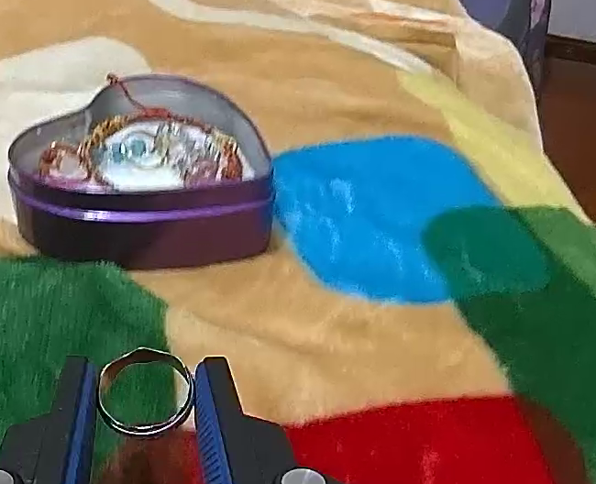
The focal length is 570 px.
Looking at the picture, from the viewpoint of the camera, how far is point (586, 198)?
1.19 m

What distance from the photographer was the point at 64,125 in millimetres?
216

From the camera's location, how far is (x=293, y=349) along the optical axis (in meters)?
0.17

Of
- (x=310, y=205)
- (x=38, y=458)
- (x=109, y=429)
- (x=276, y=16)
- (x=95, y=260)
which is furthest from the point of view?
(x=276, y=16)

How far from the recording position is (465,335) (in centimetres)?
18.7

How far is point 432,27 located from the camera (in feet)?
1.51

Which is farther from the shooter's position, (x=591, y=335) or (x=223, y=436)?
(x=591, y=335)

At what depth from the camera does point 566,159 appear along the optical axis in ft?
4.19

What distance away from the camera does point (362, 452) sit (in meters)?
0.15

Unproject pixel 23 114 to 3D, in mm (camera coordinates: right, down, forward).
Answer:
(-144, -70, 271)

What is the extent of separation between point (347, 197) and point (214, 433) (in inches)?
6.11

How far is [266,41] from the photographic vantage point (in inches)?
13.01

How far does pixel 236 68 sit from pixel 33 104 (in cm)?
11.7

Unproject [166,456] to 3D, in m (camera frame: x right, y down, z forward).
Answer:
(-0.034, 0.060, 0.146)

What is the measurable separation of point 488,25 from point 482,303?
1.24 meters

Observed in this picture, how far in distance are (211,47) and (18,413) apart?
24.4 centimetres

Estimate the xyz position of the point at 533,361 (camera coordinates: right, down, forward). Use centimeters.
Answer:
(8.5, 4.0, 18.5)

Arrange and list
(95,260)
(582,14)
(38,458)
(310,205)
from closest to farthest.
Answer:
(38,458)
(95,260)
(310,205)
(582,14)

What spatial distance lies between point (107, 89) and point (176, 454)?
0.544 ft

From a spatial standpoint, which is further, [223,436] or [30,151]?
[30,151]

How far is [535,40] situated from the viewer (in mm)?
1260

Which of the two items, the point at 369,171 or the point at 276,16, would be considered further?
the point at 276,16

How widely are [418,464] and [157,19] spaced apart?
0.955 ft
